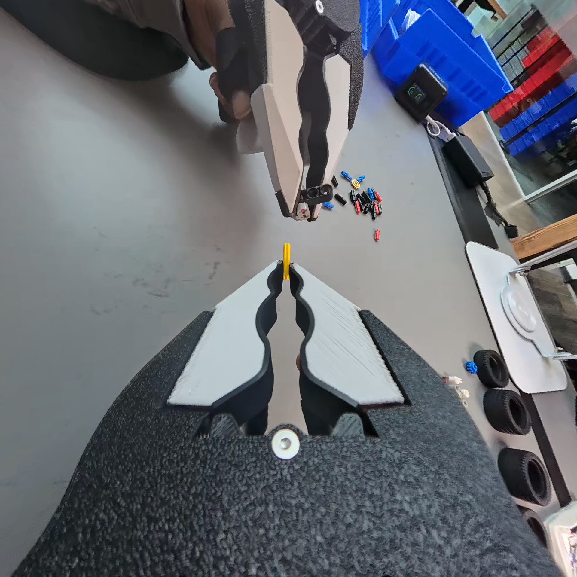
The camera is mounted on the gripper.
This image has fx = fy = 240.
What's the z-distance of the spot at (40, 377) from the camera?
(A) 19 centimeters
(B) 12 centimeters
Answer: B
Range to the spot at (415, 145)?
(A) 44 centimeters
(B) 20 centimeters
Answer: A
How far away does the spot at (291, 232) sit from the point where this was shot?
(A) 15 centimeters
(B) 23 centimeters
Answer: B
